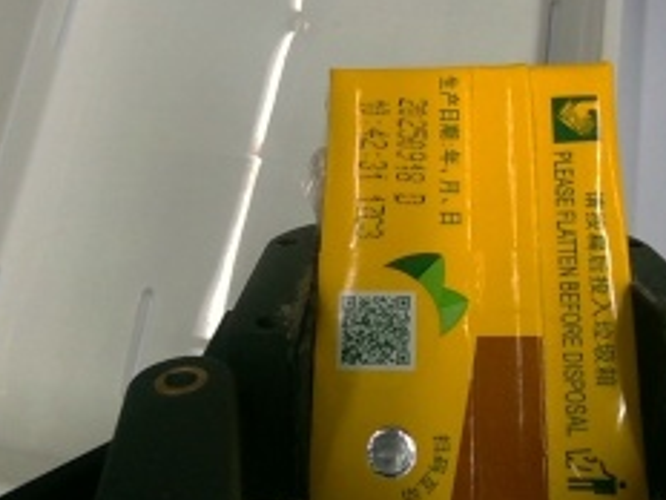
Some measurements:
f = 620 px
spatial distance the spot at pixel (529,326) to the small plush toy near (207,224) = Small plush toy not found
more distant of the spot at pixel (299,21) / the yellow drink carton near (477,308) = The spot at pixel (299,21)
